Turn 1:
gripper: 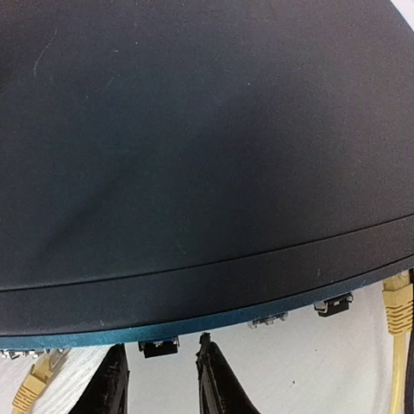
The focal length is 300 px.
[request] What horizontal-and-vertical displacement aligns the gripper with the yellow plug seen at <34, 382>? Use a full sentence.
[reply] Aligning the claw with the yellow plug seen at <34, 382> in the tool frame takes 2.2 inches left and 1.1 inches down.
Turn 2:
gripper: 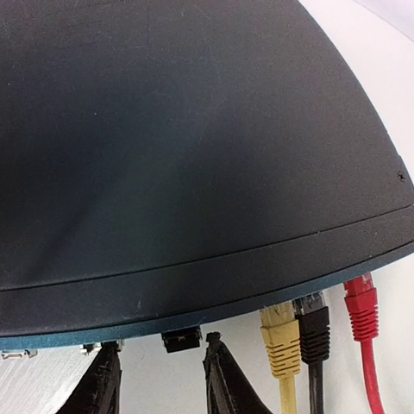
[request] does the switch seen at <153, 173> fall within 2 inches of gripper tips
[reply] No.
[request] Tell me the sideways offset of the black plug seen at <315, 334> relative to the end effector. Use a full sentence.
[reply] The side-to-side move that centers the gripper on the black plug seen at <315, 334> is 2.4 inches right.
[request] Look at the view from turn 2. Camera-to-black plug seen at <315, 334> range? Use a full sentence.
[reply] The picture puts the black plug seen at <315, 334> at a depth of 3.9 inches.
